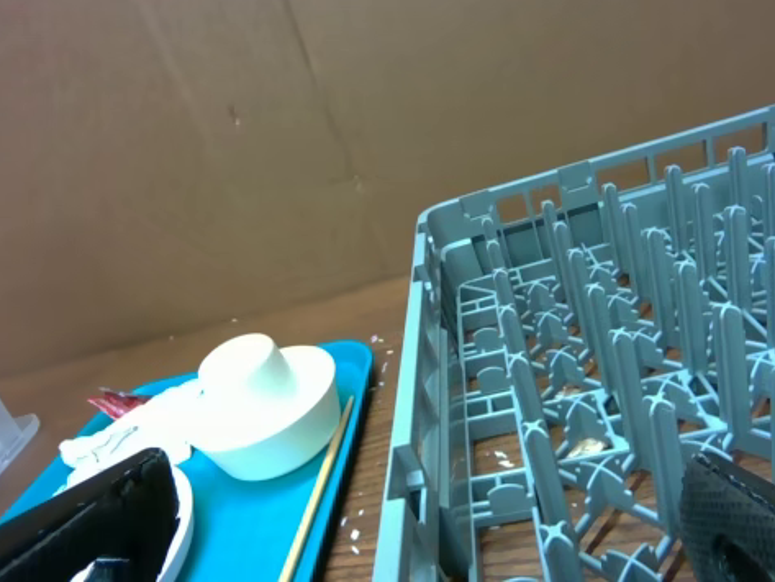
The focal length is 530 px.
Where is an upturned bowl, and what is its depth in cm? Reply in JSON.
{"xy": [269, 409], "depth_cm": 37.2}
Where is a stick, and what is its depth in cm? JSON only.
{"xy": [323, 468], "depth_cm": 37.0}
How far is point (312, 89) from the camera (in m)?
0.560
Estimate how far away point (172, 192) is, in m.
0.624
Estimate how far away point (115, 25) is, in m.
0.543
